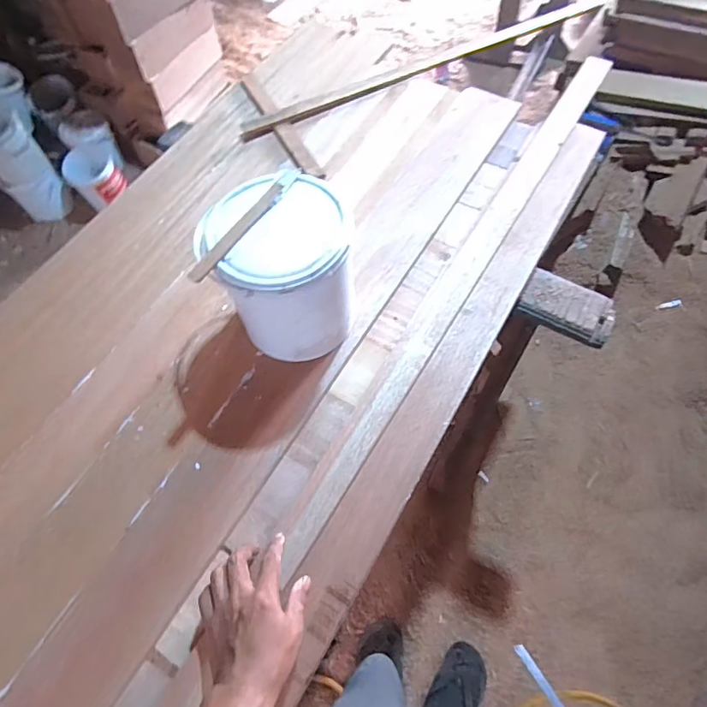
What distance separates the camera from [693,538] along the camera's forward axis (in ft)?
4.18

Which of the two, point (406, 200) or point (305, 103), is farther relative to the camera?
point (305, 103)

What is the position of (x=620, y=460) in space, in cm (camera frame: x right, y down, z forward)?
(77.8, 31.2, 139.2)

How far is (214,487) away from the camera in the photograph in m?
0.64

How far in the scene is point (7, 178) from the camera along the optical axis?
1.59 metres

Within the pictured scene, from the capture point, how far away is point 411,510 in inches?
53.51

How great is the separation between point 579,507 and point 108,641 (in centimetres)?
123.8

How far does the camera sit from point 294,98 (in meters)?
0.99

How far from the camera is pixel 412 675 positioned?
1.18 meters

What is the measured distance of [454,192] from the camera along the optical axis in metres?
0.86

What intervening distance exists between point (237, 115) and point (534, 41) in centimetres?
187.4

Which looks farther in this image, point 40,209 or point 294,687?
point 40,209

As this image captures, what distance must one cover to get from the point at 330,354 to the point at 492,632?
0.93m

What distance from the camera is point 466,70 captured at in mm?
2171

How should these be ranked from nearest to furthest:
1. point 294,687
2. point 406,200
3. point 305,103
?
point 294,687 < point 406,200 < point 305,103

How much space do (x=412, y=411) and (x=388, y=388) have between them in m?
0.05

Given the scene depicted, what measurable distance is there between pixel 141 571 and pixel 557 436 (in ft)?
4.00

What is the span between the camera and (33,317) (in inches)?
29.54

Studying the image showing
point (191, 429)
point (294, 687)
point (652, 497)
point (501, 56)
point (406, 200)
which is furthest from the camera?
point (501, 56)

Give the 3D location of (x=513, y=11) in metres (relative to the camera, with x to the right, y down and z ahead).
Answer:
(0.663, -1.421, 1.988)

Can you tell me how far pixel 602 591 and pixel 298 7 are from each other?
2726 mm

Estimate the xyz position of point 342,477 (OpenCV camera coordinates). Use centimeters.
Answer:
(-1.4, 16.3, 62.9)

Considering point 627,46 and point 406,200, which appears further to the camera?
point 627,46
